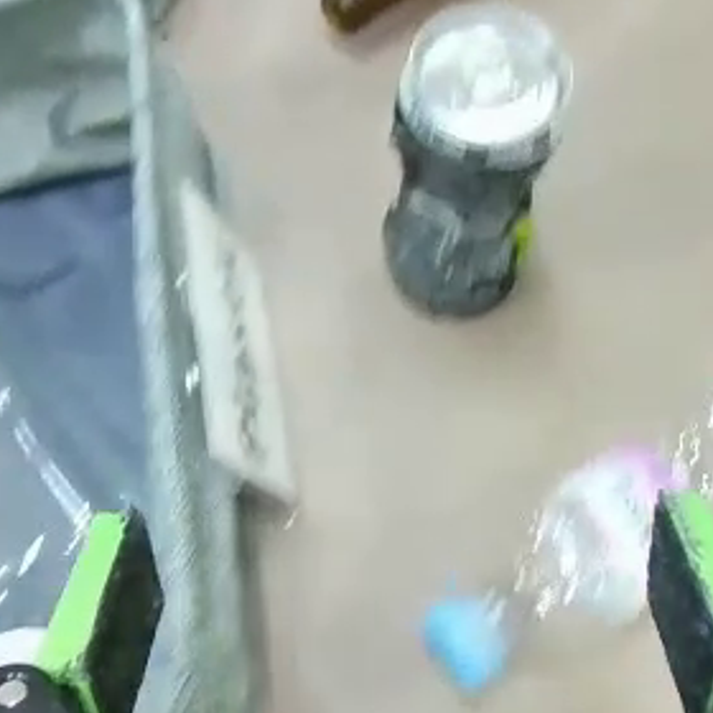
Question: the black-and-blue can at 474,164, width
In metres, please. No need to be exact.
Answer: Close to 0.05 m.

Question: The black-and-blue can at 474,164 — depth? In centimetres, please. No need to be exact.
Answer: That's 29 cm.

